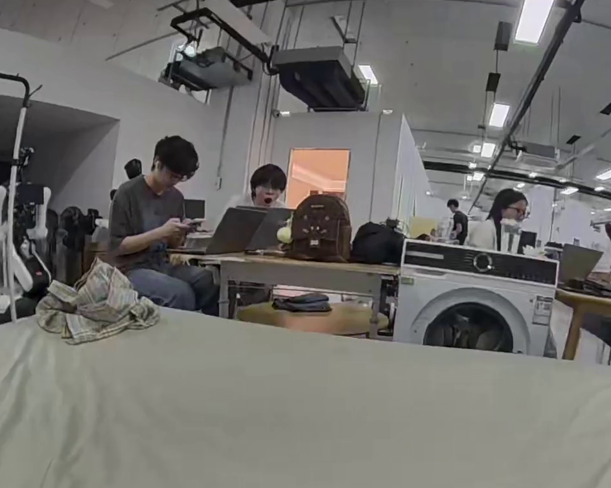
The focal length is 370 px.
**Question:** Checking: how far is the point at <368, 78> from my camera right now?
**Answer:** 707.9 centimeters

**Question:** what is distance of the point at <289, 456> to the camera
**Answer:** 38.3 centimeters

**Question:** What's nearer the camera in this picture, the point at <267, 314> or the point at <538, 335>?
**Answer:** the point at <538, 335>

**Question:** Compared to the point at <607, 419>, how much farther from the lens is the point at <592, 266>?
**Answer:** 101.8 centimeters

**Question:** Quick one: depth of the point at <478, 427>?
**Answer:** 44.2 centimeters

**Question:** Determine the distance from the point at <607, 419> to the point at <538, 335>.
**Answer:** 76.4 centimeters

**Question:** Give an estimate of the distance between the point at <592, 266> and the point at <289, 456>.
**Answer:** 179.2 centimeters

